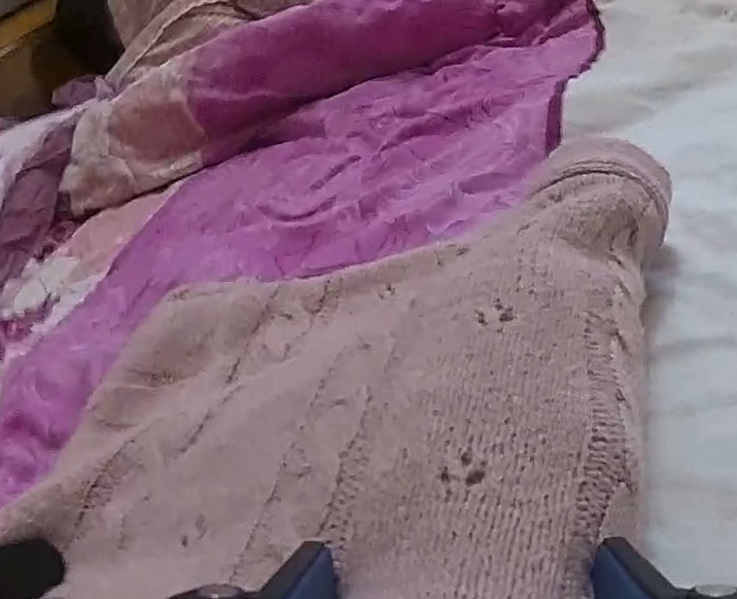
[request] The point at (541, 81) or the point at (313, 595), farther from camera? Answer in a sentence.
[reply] My answer is the point at (541, 81).
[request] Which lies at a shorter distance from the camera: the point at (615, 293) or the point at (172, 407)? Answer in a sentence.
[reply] The point at (615, 293) is nearer the lens.
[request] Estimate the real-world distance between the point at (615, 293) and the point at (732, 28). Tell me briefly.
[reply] About 33.1 centimetres, straight-line.
